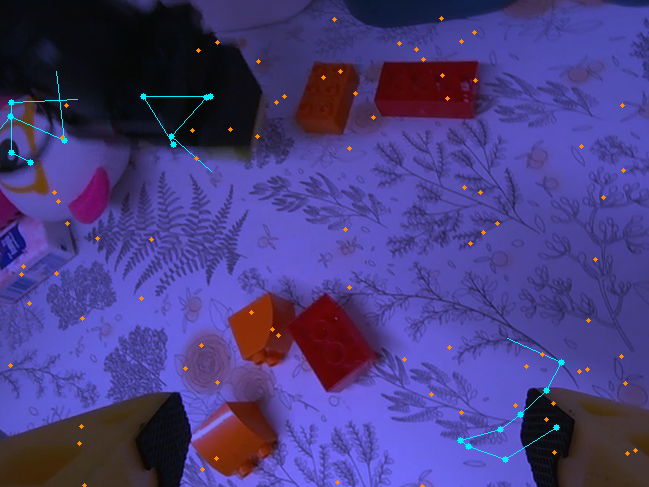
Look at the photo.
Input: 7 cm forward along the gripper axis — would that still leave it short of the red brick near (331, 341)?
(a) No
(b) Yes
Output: (b) Yes
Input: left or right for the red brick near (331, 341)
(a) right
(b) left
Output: (b) left
